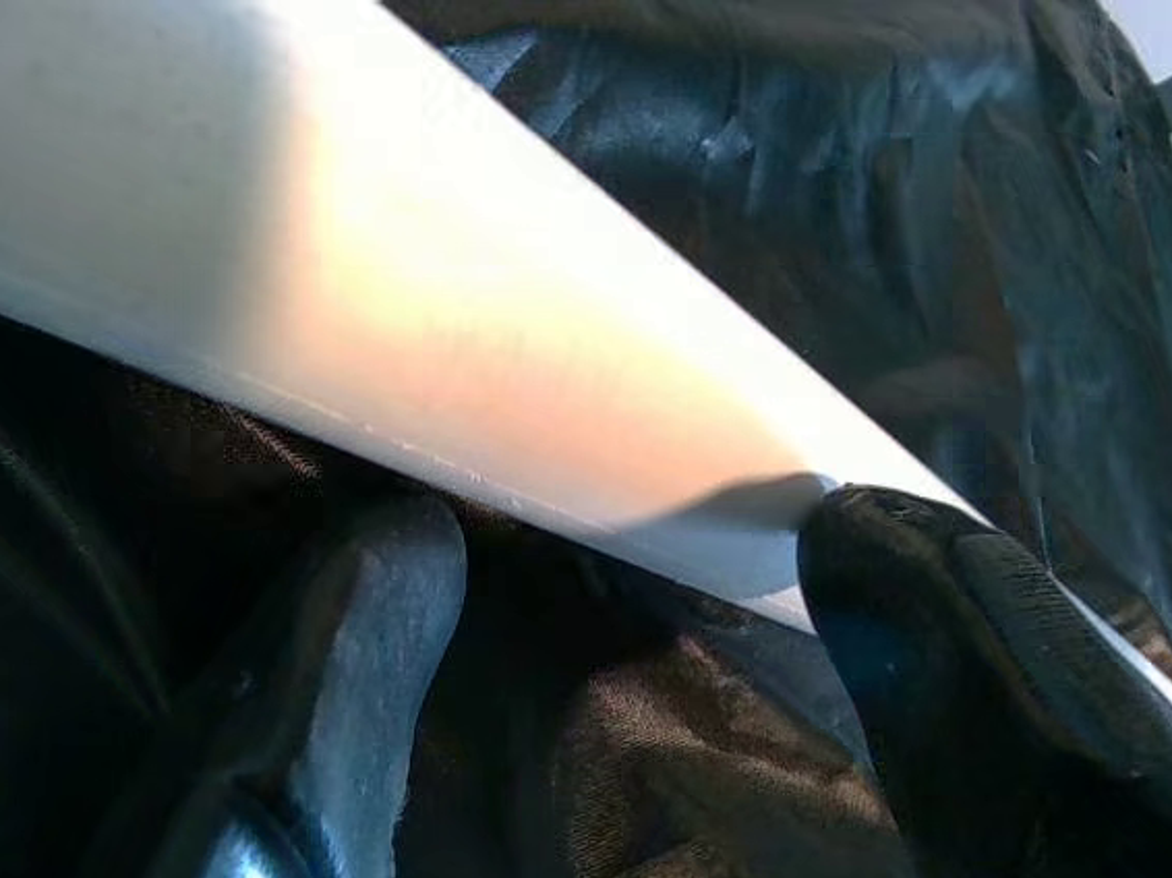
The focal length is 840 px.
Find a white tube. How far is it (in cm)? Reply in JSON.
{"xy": [257, 201], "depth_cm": 6.0}
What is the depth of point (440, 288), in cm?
6.8
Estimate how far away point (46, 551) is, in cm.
8.1
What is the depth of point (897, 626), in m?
0.08
